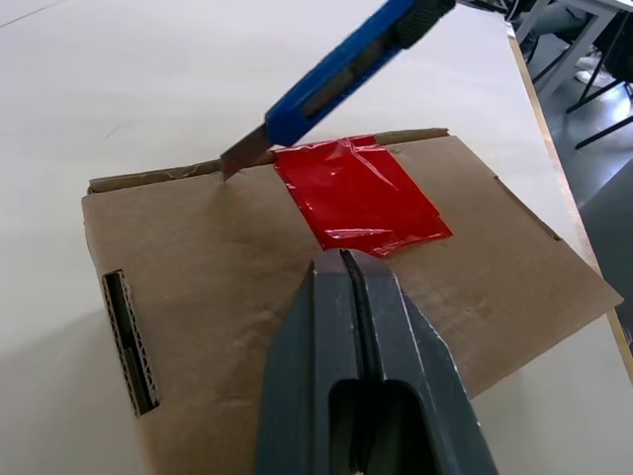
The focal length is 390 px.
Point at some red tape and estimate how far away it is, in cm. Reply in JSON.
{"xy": [357, 198], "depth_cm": 14.2}
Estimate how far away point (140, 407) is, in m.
0.08
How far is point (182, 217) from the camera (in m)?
0.12
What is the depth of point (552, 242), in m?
0.14
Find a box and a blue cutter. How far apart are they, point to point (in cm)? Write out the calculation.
Box: at (201, 259), depth ≈ 10.8 cm
Blue cutter: at (394, 29), depth ≈ 11.4 cm
Gap in the image plane ≈ 8.7 cm
Depth gap = 11.4 − 10.8 = 0.6 cm
Straight-line distance = √(gap in the image plane² + depth gap²) = √(8.7² + 0.6²) = 8.7 cm
